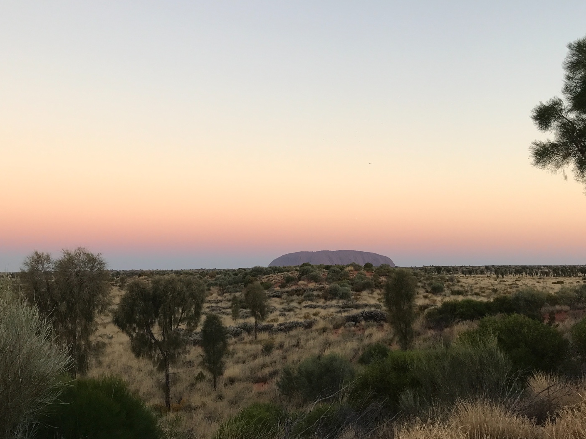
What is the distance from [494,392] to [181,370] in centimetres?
1724

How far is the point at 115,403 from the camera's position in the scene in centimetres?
653

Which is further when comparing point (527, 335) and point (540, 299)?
point (540, 299)

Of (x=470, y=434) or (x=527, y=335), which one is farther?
(x=527, y=335)

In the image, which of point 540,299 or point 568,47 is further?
point 540,299

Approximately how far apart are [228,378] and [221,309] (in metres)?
19.6

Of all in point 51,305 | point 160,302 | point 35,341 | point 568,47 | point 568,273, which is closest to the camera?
point 35,341

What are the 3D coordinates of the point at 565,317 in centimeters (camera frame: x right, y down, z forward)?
(1282, 458, 2527)

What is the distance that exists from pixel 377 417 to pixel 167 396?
9725 millimetres

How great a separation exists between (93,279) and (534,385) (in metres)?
12.8

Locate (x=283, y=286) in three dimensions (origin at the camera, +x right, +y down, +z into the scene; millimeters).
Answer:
(-1036, 6971, 55768)

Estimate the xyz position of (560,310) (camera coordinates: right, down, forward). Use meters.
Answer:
(13.75, 4.63, 27.54)

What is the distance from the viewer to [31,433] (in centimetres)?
542

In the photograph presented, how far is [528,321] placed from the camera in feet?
44.5

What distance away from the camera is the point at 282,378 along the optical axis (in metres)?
18.3

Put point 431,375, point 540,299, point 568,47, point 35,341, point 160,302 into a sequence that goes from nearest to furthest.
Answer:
1. point 35,341
2. point 431,375
3. point 568,47
4. point 160,302
5. point 540,299

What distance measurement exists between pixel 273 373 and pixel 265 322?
40.9ft

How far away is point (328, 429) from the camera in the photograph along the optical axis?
30.2 ft

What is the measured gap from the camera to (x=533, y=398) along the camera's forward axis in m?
8.78

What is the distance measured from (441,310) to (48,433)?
25.7 m

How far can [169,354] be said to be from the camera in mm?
20082

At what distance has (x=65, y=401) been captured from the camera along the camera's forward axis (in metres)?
6.05

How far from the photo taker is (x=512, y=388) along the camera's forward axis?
1011 centimetres
